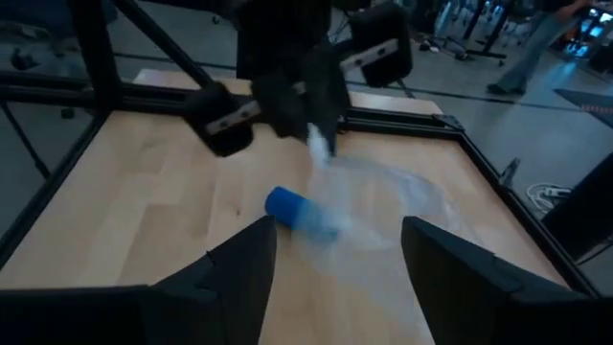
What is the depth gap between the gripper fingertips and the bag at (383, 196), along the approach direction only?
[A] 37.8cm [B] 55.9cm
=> A
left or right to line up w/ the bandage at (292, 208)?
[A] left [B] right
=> A
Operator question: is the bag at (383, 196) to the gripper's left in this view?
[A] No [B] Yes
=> A
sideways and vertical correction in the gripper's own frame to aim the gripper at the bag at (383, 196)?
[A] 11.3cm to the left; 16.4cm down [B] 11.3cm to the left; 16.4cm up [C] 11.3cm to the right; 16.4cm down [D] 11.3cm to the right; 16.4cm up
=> C
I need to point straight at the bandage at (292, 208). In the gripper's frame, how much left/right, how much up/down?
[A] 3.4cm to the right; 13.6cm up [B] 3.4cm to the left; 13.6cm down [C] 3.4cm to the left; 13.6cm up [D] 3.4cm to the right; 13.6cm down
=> B
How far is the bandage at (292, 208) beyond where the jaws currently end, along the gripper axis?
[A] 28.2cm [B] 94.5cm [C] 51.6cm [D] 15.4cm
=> A
